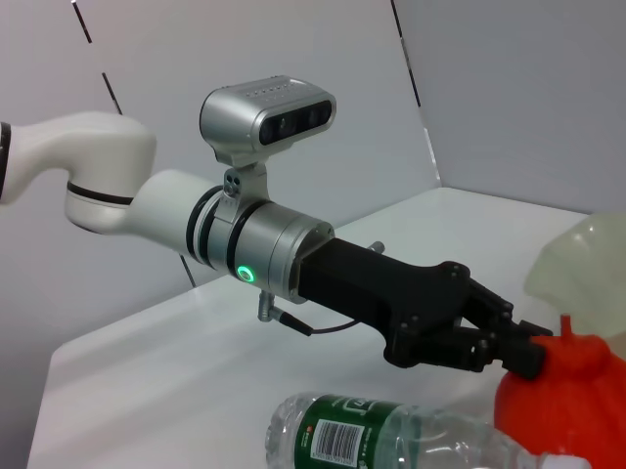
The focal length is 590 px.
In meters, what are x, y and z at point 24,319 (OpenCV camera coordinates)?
(-0.377, 0.107, 0.765)

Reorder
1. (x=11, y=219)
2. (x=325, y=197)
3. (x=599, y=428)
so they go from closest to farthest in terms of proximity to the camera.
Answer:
(x=599, y=428) < (x=11, y=219) < (x=325, y=197)

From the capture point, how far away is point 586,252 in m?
0.455

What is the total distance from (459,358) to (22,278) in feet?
2.054

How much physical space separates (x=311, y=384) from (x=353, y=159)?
1.459 feet

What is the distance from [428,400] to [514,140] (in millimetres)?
395

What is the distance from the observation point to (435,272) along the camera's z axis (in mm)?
354

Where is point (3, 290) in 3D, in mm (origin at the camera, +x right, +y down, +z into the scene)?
(-396, 69, 750)

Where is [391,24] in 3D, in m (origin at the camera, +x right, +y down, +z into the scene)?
(0.101, -0.295, 0.833)

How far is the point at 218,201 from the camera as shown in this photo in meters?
0.388

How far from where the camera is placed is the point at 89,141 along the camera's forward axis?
40.2cm

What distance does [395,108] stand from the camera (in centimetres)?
86.2

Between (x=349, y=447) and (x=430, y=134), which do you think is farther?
(x=430, y=134)

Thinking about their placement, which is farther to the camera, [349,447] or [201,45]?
[201,45]

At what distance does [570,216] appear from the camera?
0.643m

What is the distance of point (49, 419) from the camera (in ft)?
1.890

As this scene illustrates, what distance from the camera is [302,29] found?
2.609ft

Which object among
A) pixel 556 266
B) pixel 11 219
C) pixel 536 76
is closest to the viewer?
pixel 556 266

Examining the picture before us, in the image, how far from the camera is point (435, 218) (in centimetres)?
77.6

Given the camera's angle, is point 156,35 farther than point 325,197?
No

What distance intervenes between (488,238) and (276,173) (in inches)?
12.41

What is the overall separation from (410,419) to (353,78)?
608 mm

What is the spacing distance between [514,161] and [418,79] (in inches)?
8.24
